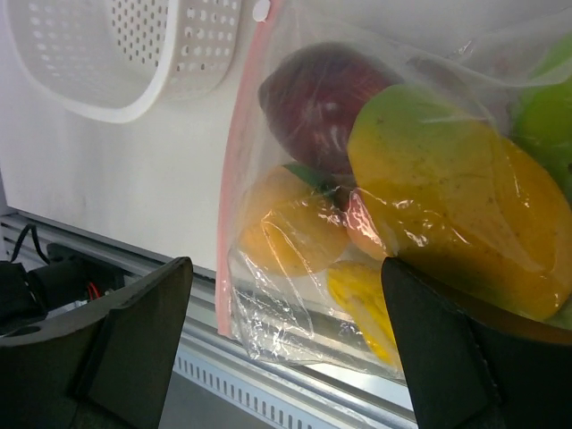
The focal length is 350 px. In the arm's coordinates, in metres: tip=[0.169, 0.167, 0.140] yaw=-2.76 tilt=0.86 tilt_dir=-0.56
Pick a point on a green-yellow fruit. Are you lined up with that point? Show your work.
Green-yellow fruit: at (461, 205)
Spot straight below the gripper: (388, 214)
Error right in the image ≈ 0.063 m
Error up in the image ≈ 0.029 m
Image right, in the arm's axes = (cos(yaw), sin(yaw)) = (cos(-2.76), sin(-2.76)) = (-0.928, -0.372)
Image up, in the arm's axes = (-sin(yaw), cos(yaw)) = (0.372, -0.928)
Move = error right · image right + error up · image up = 0.063 · (-0.928, -0.372) + 0.029 · (0.372, -0.928) = (-0.048, -0.050) m
Target = tip + move = (0.169, 0.167) + (-0.048, -0.050) = (0.121, 0.117) m
Distance to move = √((-0.048)² + (-0.050)²) = 0.069 m
Lined up (within 0.02 m)? 0.069 ≥ 0.02, so no
